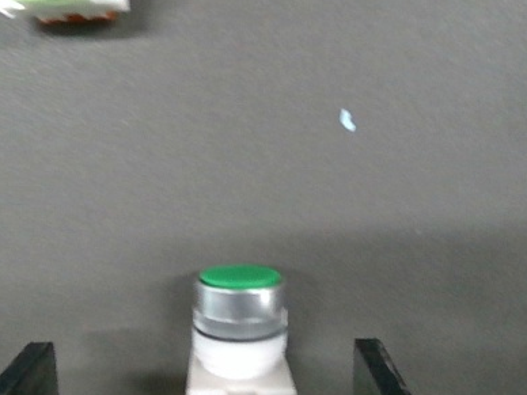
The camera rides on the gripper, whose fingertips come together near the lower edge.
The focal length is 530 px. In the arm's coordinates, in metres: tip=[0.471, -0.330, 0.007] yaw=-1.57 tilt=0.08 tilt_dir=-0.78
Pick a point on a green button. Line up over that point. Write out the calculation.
Green button: at (238, 383)
Going straight down, the gripper lands at: (207, 377)
Error right in the picture ≈ 0.009 m
Error up in the picture ≈ 0.004 m
Picture right, in the arm's axes = (cos(yaw), sin(yaw)) = (cos(-1.57), sin(-1.57)) = (0.001, -1.000)
Picture up, in the arm's axes = (-sin(yaw), cos(yaw)) = (1.000, 0.001)
Move = error right × picture right + error up × picture up = 0.009 × (0.001, -1.000) + 0.004 × (1.000, 0.001) = (0.004, -0.009) m
Target = tip + move = (0.471, -0.330) + (0.004, -0.009) = (0.475, -0.339) m
Length of the move = √(0.004² + (-0.009)²) = 0.010 m
Lined up already (within 0.02 m)? 0.010 < 0.02, so yes
